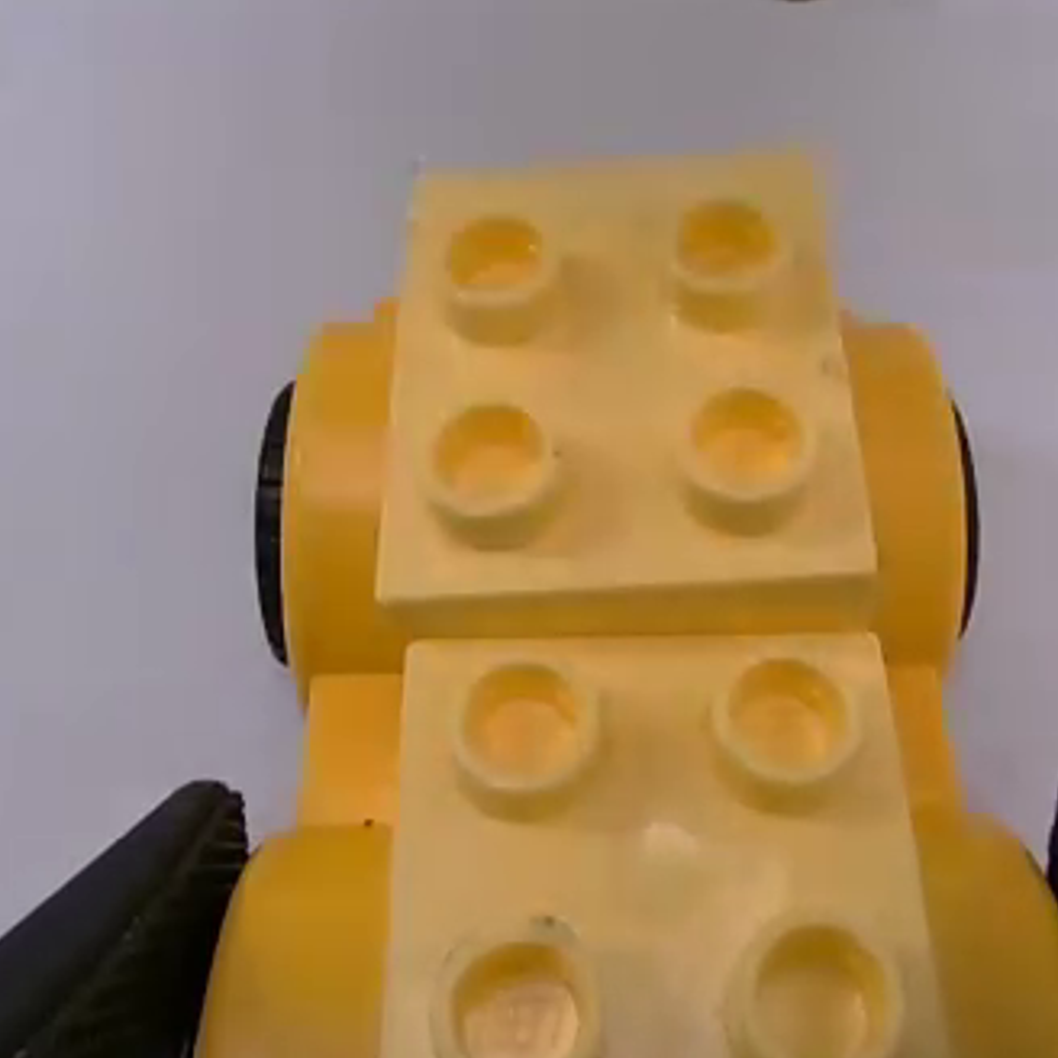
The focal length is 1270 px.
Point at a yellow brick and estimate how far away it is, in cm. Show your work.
Pixel: (656, 930)
Edges: (391, 891), (920, 891)
Size in pixels = 920 - 391 = 529 px
Actual size ≈ 3.0 cm
Distance = focal length * actual size / size in pixels = 1270 * 3.0 / 529 = 7.2 cm
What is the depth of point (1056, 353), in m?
0.153
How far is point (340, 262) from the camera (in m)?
0.157
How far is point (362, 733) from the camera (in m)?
0.095
